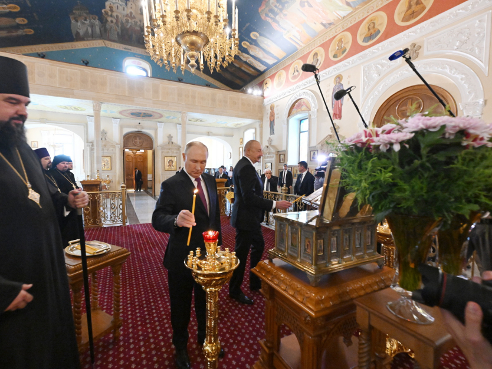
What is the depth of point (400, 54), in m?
1.635
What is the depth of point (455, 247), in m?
1.034
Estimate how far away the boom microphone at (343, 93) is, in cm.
191.0
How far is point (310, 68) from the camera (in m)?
1.979
